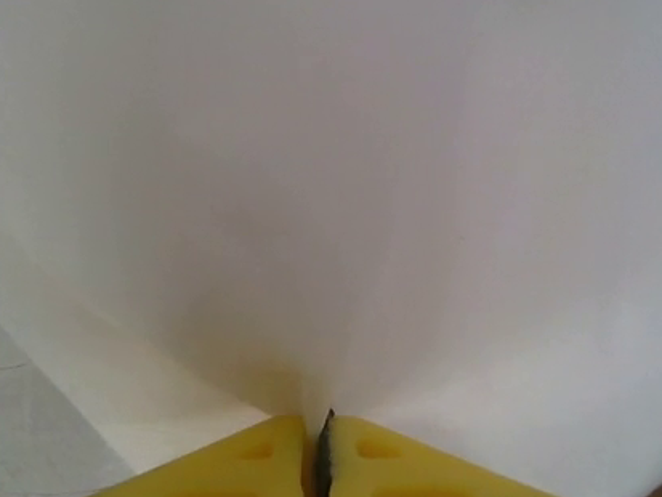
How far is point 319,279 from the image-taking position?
0.394 ft

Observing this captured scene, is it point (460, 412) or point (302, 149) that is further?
point (460, 412)

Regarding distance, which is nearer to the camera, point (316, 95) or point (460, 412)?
point (316, 95)

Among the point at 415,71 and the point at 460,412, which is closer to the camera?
the point at 415,71

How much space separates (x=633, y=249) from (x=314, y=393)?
71 millimetres

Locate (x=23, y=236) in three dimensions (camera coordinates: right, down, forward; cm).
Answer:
(-5.5, -0.2, 11.0)

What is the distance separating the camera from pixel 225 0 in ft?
0.327

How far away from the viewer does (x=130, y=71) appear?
101 mm

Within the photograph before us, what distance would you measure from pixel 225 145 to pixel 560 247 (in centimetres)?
6.9

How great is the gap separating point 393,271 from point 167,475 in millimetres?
62

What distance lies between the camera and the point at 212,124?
0.107 meters

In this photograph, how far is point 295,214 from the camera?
0.378 ft

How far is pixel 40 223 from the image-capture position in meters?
0.109

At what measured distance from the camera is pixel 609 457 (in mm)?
139

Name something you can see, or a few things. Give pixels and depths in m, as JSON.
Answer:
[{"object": "white sheet", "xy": [361, 114], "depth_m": 0.111}]

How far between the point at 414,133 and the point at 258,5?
36mm

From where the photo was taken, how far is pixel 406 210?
4.68 inches

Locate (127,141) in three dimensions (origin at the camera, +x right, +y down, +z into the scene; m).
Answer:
(-0.035, -0.018, 0.106)
